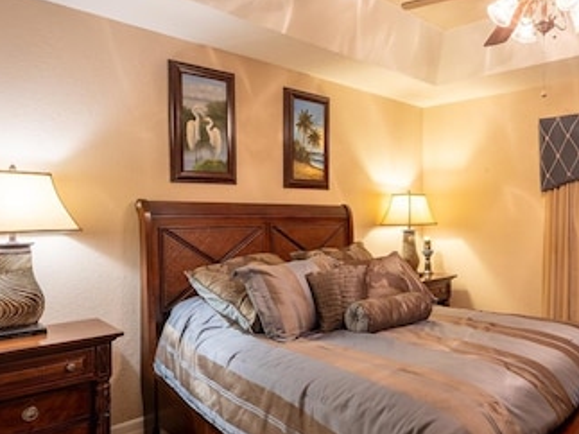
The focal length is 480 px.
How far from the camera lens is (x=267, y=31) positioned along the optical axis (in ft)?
10.1

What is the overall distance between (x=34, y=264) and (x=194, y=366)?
103 centimetres

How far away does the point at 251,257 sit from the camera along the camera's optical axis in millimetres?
3217

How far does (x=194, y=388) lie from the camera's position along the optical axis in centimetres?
258

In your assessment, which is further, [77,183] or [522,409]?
[77,183]

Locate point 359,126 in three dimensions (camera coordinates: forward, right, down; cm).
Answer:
(432, 67, -82)

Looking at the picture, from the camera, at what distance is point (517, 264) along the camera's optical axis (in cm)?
399

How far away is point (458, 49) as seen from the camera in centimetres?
379

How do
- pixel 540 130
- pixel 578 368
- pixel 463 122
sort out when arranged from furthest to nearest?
1. pixel 463 122
2. pixel 540 130
3. pixel 578 368

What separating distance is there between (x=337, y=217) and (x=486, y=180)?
147 centimetres

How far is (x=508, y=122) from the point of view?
13.2 feet

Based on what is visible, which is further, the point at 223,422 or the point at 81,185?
the point at 81,185

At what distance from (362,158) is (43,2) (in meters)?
2.47

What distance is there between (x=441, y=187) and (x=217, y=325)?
285cm

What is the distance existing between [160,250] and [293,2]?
5.64 ft

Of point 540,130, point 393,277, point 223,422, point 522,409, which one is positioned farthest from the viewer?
point 540,130

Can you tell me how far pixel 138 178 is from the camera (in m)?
3.24

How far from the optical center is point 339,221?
4.04 metres

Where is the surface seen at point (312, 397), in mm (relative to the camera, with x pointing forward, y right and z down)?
(1850, 107, 681)

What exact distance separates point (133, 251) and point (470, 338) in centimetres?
206

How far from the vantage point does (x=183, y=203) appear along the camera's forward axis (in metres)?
3.29

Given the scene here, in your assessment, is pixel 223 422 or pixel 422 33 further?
pixel 422 33

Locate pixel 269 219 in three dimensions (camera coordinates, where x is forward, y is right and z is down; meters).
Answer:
(3.64, -0.10, 0.02)
